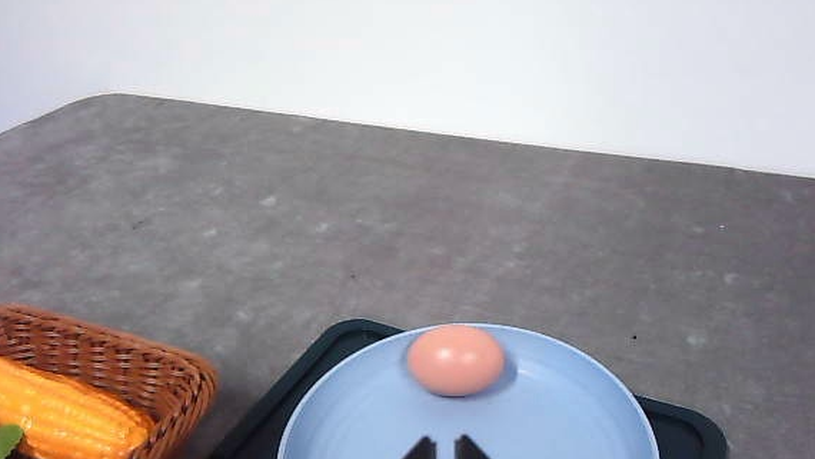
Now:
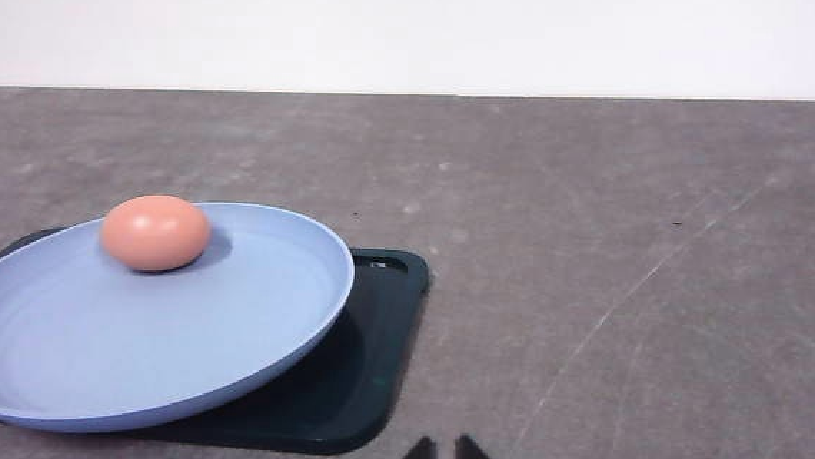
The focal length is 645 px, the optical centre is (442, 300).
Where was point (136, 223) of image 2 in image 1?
[441, 354]
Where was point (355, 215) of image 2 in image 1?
[634, 339]
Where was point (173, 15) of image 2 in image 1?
[455, 66]
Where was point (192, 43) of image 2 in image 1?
[468, 94]
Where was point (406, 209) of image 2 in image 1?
[691, 339]
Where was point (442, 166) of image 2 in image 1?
[728, 279]
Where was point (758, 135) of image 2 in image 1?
out of view
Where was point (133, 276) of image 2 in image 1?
[432, 398]
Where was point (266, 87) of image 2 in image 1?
[532, 141]
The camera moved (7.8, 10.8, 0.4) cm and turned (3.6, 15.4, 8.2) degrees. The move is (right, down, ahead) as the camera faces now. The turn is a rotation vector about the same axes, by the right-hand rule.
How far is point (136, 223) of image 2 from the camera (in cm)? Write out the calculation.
Match in image 1: (441, 354)
Lens distortion: small
Without the rotation = (441, 354) rotated by (-3.6, -15.4, -8.2) degrees = (274, 410)
Parallax in y = 410 - 223 = 187 px
Pixels from centre = 410 - 300 = 110 px
Depth = (focal length × move down - pixels from centre × move ahead) / parallax = (645 × 10.8 - 110 × 0.4) / 187 = (6966 - 44) / 187 = 6922 / 187 = 37.0 cm
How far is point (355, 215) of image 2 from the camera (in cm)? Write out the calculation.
Match in image 1: (634, 339)
Lens distortion: small
Without the rotation = (634, 339) rotated by (-3.6, -15.4, -8.2) degrees = (462, 363)
Parallax in y = 363 - 215 = 148 px
Pixels from centre = 363 - 300 = 63 px
Depth = (focal length × move down - pixels from centre × move ahead) / parallax = (645 × 10.8 - 63 × 0.4) / 148 = (6966 - 25.2) / 148 = 6940.8 / 148 = 46.9 cm
